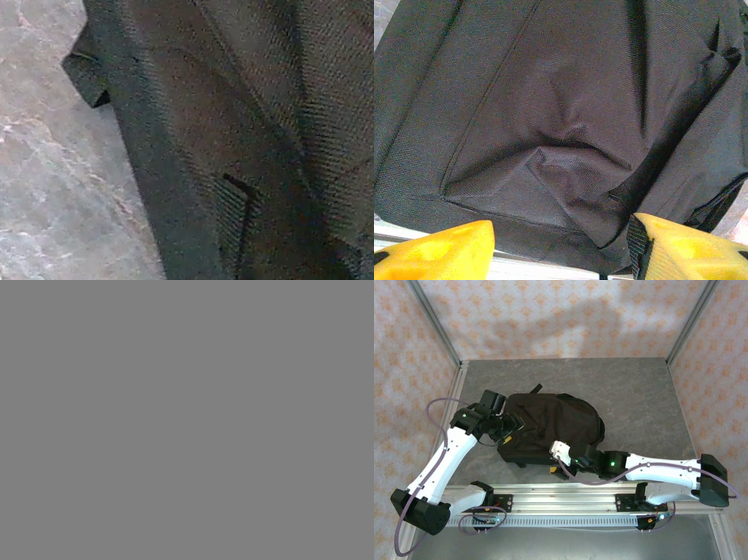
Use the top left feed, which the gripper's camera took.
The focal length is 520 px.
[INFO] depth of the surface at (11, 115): 27.7 cm.
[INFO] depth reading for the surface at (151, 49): 16.1 cm.
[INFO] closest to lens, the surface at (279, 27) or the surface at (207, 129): The surface at (207, 129).
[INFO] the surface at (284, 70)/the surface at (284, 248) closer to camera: The surface at (284, 248).
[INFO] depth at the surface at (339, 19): 16.3 cm.
